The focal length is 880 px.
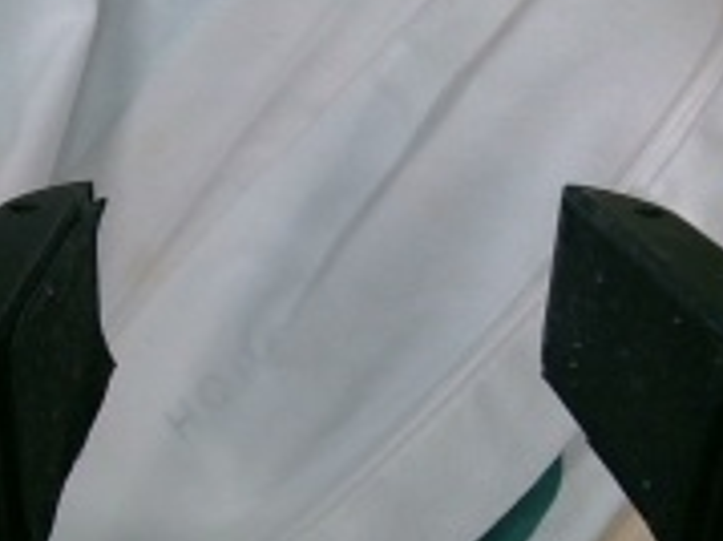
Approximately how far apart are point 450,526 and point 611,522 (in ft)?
0.16

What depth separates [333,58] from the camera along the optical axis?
0.23 metres

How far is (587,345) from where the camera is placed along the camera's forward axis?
104 mm

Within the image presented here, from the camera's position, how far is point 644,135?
0.21 meters

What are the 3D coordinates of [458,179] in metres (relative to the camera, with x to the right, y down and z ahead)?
(0.023, -0.022, 0.215)

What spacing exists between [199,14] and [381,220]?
0.08m

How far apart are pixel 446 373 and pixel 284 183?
64 millimetres

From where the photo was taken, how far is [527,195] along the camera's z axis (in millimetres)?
216

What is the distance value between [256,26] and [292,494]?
0.12 metres

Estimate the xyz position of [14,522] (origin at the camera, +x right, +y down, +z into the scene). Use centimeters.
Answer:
(-3.2, 2.3, 7.8)

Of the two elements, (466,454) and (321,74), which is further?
(321,74)

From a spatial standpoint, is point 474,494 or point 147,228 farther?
point 147,228

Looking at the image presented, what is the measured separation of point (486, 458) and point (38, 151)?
13.3 cm

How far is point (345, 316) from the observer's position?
0.22 metres

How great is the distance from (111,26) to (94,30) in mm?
17

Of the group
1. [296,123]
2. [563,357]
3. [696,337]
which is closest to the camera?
[696,337]

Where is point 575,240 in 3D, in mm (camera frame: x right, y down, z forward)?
(25, -4, 106)

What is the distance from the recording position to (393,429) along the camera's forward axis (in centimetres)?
21.7

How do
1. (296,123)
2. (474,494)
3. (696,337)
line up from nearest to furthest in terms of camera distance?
(696,337) → (474,494) → (296,123)

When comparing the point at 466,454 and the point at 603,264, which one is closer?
the point at 603,264

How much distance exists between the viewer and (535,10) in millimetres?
209

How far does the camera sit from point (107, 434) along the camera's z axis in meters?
0.23

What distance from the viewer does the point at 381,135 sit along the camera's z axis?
22.8cm
